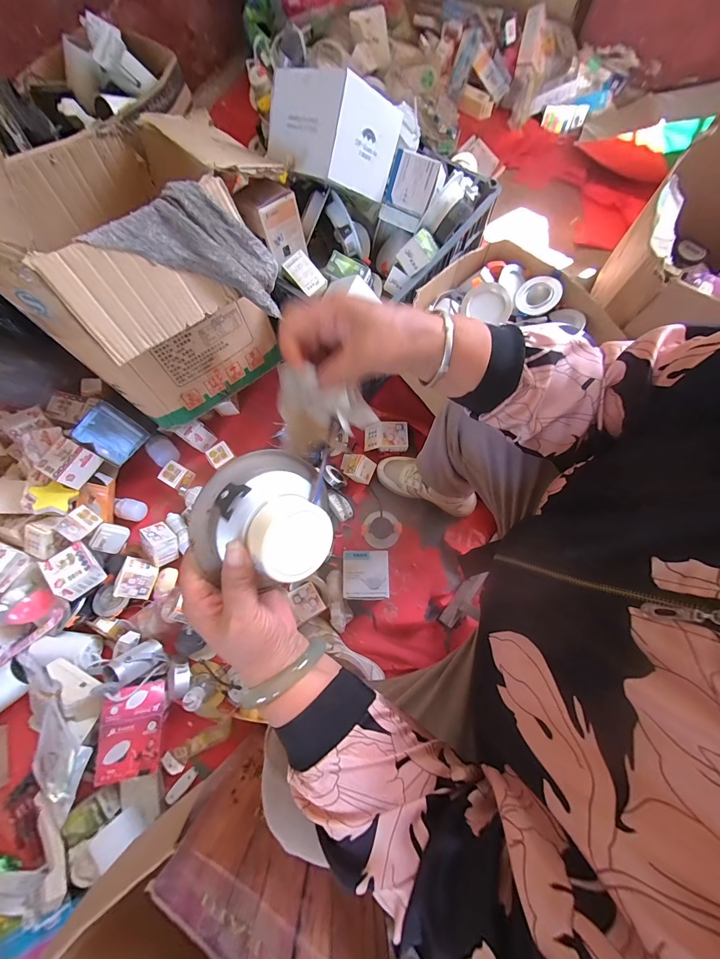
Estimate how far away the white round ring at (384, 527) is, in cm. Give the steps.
Edge pixels: (361, 530), (401, 530)
Physical size ≈ 9.6 cm
Size in the image = 401 - 361 = 40 px
Focal length ≈ 340 px
Distance = focal length * physical size / size in the image = 340 * 9.6 / 40 = 81.6 cm
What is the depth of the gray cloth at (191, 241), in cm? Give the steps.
Edge pixels: (79, 236), (278, 315)
Physical size ≈ 32.4 cm
Size in the image = sqrt((278 - 79)^2 + (315 - 236)^2) = 214 px
Distance = focal length * physical size / size in the image = 340 * 32.4 / 214 = 51.5 cm
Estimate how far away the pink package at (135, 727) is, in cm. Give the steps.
Edge pixels: (163, 680), (95, 786)
Physical size ≈ 24.3 cm
Size in the image = sqrt((163 - 95)^2 + (786 - 680)^2) = 126 px
Distance = focal length * physical size / size in the image = 340 * 24.3 / 126 = 65.6 cm
